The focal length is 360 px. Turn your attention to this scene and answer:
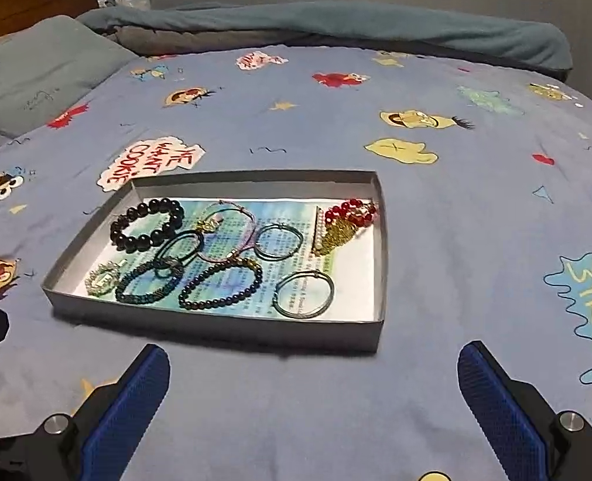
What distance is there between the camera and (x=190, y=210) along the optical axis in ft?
1.28

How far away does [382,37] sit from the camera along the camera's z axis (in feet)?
3.31

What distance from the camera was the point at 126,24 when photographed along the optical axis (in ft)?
3.59

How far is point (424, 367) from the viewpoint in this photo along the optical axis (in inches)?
8.62

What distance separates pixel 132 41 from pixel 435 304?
135.9 cm

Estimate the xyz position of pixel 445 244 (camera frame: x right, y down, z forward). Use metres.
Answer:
(0.139, 0.003, 0.316)

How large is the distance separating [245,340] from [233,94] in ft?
1.99

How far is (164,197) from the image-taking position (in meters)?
0.41

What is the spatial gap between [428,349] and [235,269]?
0.17 meters

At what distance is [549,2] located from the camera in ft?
4.89

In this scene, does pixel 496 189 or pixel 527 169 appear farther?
pixel 527 169

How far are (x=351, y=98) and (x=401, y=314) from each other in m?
0.52

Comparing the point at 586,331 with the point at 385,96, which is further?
the point at 385,96

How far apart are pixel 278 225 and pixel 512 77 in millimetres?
913

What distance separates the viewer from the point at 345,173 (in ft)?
1.19

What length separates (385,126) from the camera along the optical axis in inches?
21.16

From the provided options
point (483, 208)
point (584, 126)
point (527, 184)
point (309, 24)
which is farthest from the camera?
point (309, 24)

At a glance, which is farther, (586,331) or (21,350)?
(21,350)

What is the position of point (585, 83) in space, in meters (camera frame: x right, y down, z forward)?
(2.012, -1.124, 1.733)

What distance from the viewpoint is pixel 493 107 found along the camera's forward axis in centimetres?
61.5

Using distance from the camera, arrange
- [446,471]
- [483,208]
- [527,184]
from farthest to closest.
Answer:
[527,184] → [483,208] → [446,471]

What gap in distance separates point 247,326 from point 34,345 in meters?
0.21

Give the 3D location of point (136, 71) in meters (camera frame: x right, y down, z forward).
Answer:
(-0.482, -0.508, 0.926)
